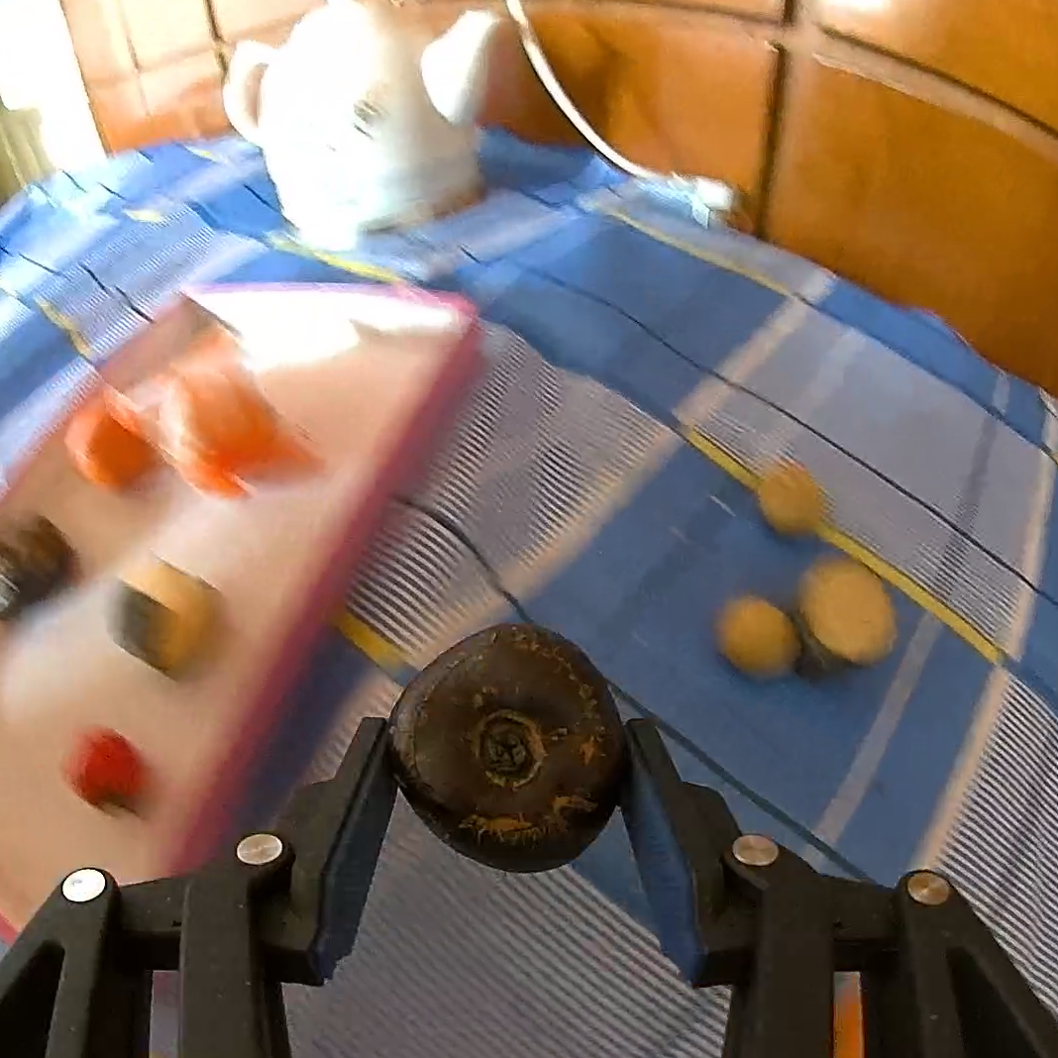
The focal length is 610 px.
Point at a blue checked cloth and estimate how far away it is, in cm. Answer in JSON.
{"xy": [1005, 519], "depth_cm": 21.4}
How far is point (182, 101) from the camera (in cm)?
68.5
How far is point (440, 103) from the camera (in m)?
0.299
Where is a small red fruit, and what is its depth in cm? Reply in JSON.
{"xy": [108, 775], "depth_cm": 14.9}
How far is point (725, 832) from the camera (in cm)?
8.2
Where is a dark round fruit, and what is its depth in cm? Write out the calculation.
Pixel: (509, 747)
Edges: (431, 665), (598, 832)
Apparent size = √((598 - 431)² + (832 - 665)²) = 236 px
Actual size ≈ 4.3 cm
Depth = focal length × actual size / apparent size = 610 × 4.3 / 236 = 11.1 cm
